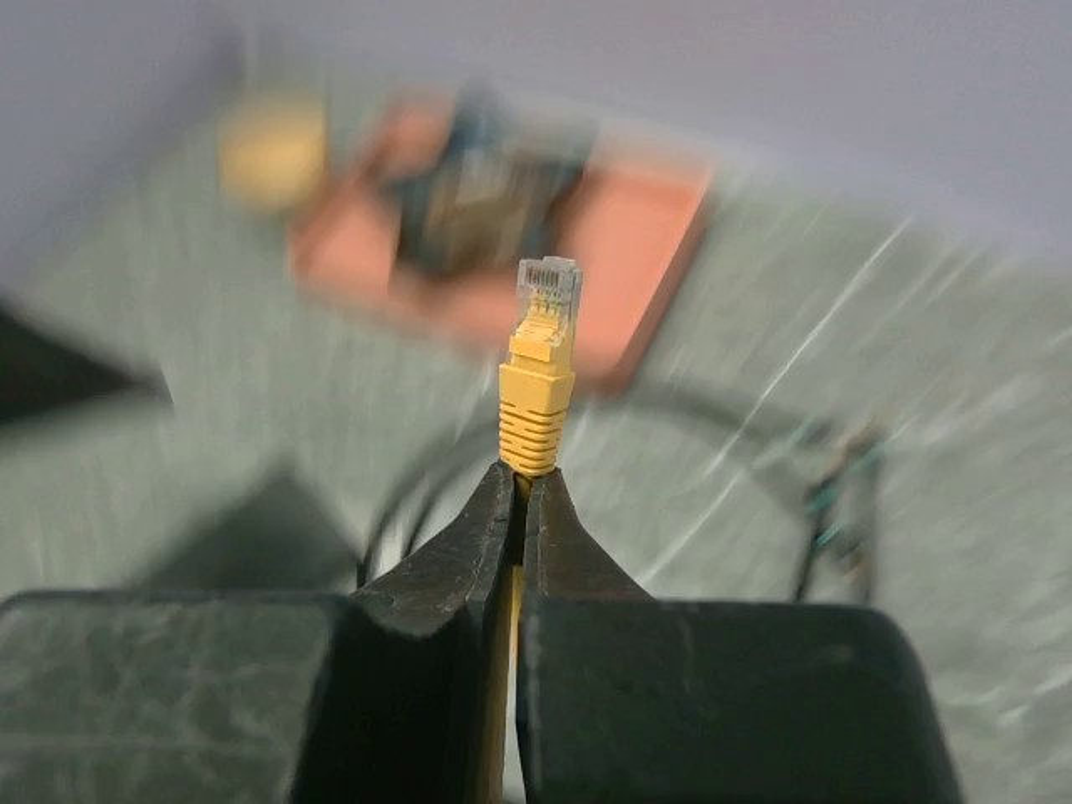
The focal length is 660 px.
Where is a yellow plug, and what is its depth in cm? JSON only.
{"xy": [538, 376], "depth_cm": 12.9}
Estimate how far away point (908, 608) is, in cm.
42.5
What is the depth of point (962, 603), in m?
0.42
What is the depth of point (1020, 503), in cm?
45.2
